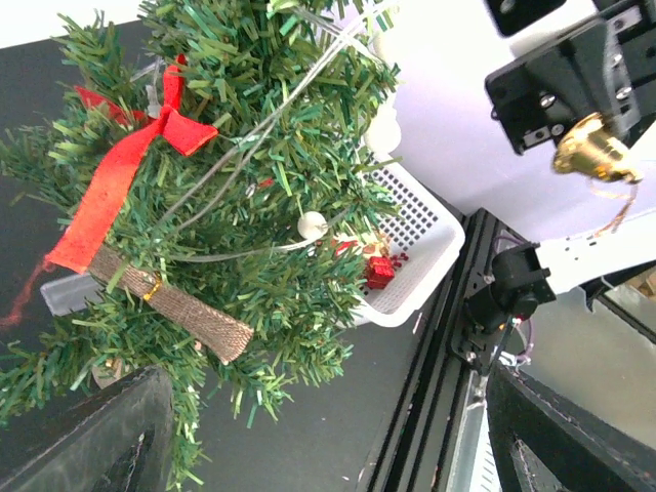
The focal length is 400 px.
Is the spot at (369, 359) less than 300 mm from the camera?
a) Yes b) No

b)

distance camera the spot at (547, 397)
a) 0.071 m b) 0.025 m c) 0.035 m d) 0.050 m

a)

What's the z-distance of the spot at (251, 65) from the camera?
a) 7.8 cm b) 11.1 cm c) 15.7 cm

c)

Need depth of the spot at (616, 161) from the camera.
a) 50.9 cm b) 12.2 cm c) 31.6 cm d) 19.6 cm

d)

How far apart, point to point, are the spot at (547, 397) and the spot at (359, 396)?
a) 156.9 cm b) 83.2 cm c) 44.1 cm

c)

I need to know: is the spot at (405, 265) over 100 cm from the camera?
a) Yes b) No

b)

